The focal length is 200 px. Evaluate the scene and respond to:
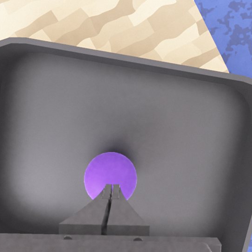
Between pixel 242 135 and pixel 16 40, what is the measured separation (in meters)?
0.265

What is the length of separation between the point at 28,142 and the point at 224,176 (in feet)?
0.795

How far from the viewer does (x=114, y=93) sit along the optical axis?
239 mm

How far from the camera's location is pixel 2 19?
0.757 feet

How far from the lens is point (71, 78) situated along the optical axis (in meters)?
0.236

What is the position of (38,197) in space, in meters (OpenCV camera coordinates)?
(-0.109, 0.089, 0.255)

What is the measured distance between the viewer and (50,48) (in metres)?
0.196

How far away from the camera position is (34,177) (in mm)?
252

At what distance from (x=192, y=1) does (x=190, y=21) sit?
2.2 cm

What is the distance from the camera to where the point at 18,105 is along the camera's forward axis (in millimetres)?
240

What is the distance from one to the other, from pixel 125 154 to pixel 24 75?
0.490ft

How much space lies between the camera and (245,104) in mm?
241

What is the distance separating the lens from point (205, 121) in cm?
24.4

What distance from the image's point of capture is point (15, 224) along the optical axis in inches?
10.23

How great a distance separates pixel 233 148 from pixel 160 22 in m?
0.171

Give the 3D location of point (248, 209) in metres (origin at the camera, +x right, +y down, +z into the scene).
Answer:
(0.134, 0.091, 0.223)

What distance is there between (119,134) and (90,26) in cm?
12.7

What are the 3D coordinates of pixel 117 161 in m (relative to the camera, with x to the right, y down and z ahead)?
(-0.009, 0.035, 0.206)
